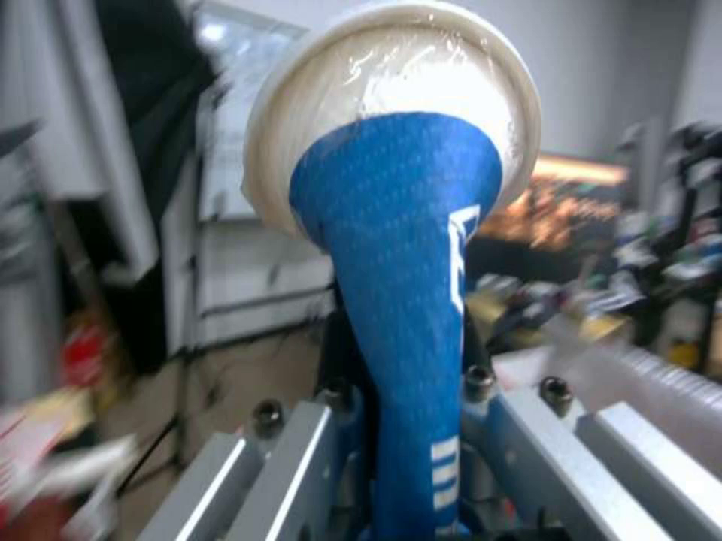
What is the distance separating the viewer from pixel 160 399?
81.67 inches

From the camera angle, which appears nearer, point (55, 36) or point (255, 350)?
point (55, 36)

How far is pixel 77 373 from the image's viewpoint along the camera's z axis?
1.861 meters

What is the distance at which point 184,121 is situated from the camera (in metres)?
0.985

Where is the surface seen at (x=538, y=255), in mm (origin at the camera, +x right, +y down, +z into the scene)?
(672, -52, 1380)

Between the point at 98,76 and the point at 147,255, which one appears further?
the point at 147,255

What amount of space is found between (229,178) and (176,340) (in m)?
0.856

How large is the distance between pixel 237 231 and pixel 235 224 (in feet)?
0.137

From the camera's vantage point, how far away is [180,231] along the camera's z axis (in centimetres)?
224.8

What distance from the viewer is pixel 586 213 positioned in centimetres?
126.0

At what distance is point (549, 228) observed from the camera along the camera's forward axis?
4.406 ft

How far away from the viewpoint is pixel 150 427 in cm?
186.7

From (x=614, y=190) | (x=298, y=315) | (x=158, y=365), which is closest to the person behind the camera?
(x=614, y=190)

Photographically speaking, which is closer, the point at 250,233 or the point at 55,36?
the point at 55,36

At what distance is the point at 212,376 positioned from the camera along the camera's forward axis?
7.653 ft

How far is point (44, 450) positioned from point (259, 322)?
79.55 inches

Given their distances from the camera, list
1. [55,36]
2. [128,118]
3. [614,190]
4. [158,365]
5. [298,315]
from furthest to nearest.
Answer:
1. [298,315]
2. [158,365]
3. [614,190]
4. [128,118]
5. [55,36]

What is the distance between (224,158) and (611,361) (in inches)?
87.89

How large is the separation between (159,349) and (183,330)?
163 millimetres

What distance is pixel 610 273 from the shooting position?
1208mm

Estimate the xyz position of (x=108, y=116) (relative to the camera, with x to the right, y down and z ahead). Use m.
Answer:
(-0.533, -0.253, 0.775)

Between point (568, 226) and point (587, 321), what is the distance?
290 millimetres

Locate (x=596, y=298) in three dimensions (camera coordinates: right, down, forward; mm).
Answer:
(751, 58, 1158)
